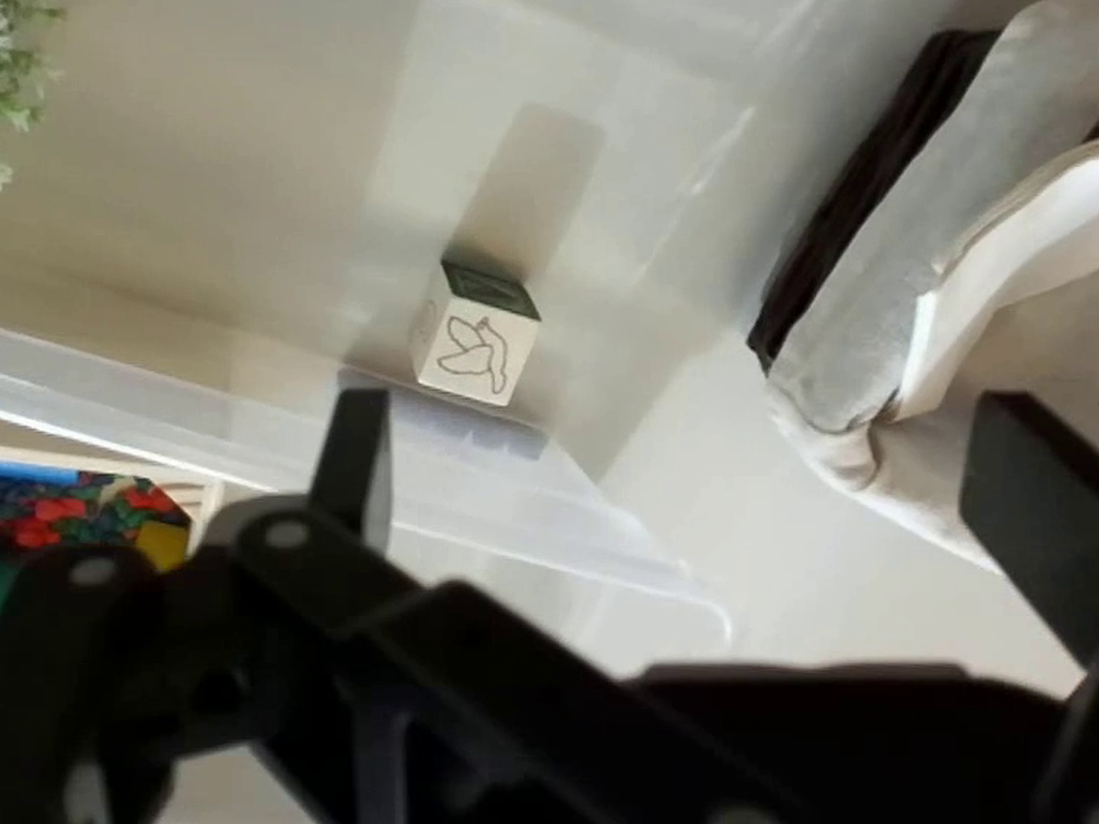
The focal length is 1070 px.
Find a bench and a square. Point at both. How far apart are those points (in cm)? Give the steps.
Bench: at (202, 88), depth ≈ 31.0 cm
Square: at (476, 344), depth ≈ 32.6 cm
Gap across the image ≈ 10.9 cm
Depth gap = 32.6 − 31.0 = 1.6 cm
Straight-line distance = √(gap across the image² + depth gap²) = √(10.9² + 1.6²) = 11.0 cm
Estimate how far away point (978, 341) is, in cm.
37.0
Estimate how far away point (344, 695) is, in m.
0.098
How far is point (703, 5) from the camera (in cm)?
32.6
